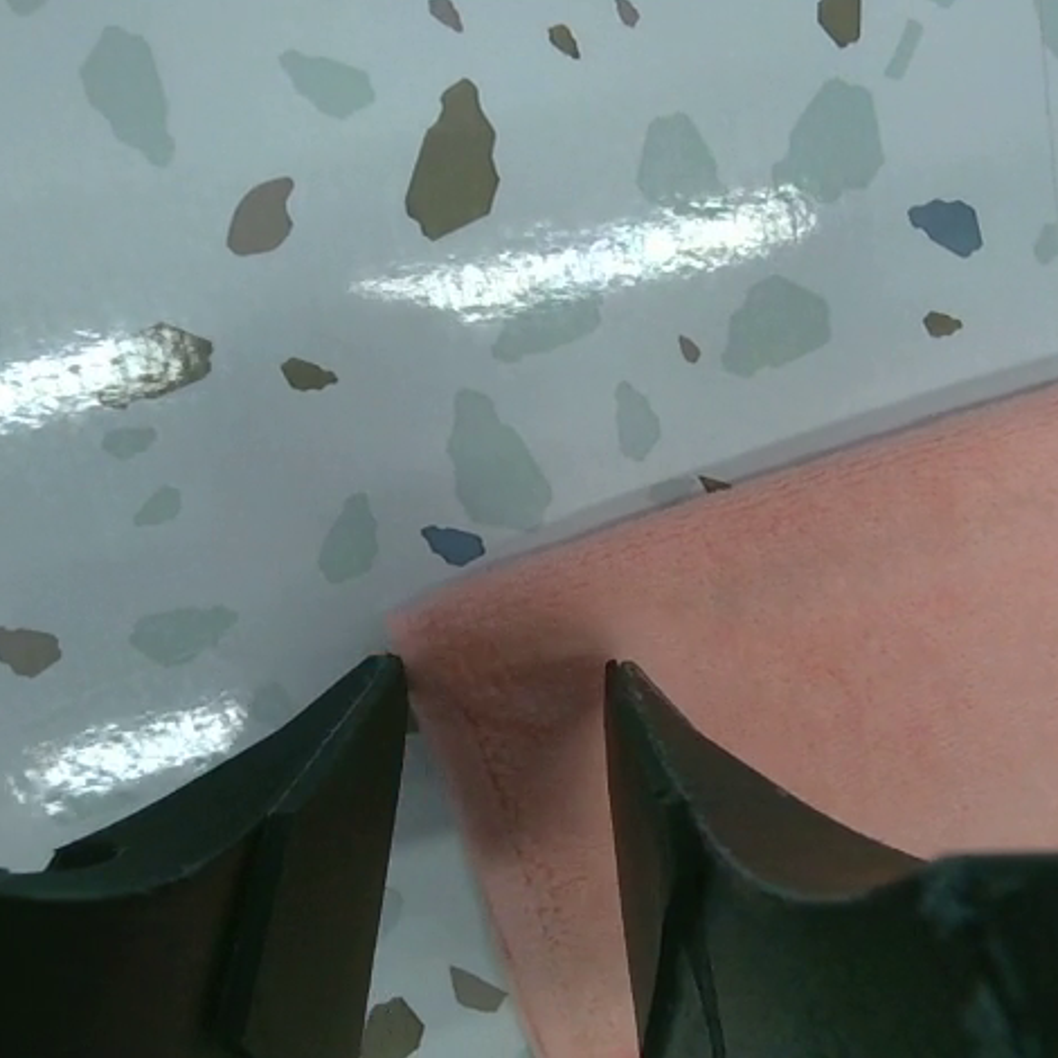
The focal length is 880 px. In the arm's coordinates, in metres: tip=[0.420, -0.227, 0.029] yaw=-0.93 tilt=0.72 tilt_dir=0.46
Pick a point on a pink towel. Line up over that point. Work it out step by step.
Pink towel: at (969, 626)
Where the gripper would land: (495, 659)
Offset right in the picture ≈ 0.092 m
Offset up in the picture ≈ 0.004 m
Picture right, in the arm's axes = (cos(yaw), sin(yaw)) = (cos(-0.93), sin(-0.93)) = (0.598, -0.802)
Picture up, in the arm's axes = (-sin(yaw), cos(yaw)) = (0.802, 0.598)
Move = offset right × picture right + offset up × picture up = 0.092 × (0.598, -0.802) + 0.004 × (0.802, 0.598) = (0.058, -0.071) m
New position = tip + move = (0.420, -0.227) + (0.058, -0.071) = (0.478, -0.298) m
Length of the move = √(0.058² + (-0.071)²) = 0.092 m
Lined up already (within 0.02 m)? 0.092 ≥ 0.02, so no
